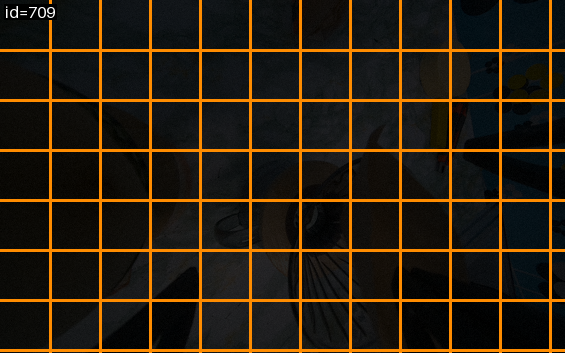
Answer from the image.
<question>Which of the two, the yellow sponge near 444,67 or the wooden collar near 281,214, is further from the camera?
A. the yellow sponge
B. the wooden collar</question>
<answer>A.</answer>
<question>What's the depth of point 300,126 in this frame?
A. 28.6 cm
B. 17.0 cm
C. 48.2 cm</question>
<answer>A.</answer>
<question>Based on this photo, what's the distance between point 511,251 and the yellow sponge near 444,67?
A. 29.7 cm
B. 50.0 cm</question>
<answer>B.</answer>
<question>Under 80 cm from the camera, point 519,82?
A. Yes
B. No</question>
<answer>A.</answer>
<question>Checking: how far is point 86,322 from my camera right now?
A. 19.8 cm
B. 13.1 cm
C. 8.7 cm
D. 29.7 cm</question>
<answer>A.</answer>
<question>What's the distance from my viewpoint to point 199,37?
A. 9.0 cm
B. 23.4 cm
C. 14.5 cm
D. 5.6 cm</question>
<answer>B.</answer>
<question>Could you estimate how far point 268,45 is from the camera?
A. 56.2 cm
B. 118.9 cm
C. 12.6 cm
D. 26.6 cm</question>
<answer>D.</answer>
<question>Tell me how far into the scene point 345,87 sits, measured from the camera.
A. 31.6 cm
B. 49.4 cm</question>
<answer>A.</answer>
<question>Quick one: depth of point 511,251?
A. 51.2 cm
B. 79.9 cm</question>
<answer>A.</answer>
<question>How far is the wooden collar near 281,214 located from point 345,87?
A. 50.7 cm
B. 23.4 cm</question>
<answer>B.</answer>
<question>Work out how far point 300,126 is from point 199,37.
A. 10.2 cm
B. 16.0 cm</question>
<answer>B.</answer>
